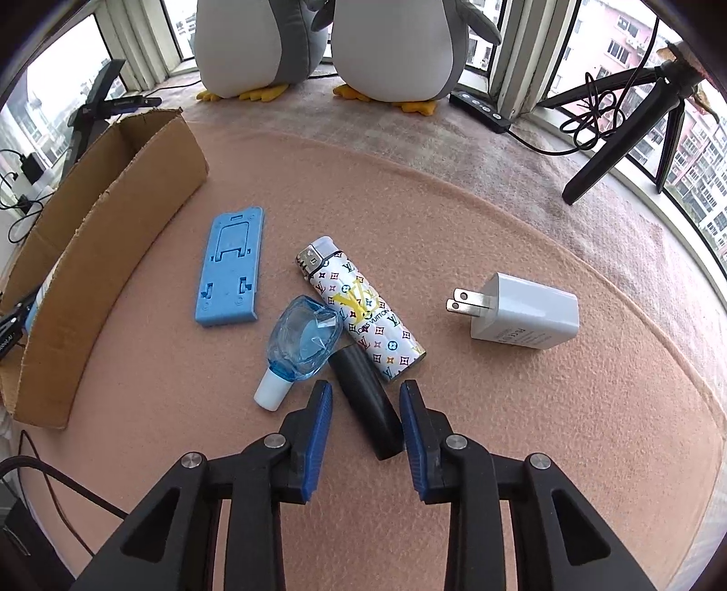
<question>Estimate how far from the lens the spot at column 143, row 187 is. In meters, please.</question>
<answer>0.125</answer>
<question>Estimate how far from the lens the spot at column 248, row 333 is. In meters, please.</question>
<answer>0.138</answer>
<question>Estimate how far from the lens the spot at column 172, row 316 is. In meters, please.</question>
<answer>0.142</answer>
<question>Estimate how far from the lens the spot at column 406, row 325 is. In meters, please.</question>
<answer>0.138</answer>
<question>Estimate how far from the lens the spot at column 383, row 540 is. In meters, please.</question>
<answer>0.103</answer>
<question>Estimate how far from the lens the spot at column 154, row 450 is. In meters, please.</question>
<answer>0.115</answer>
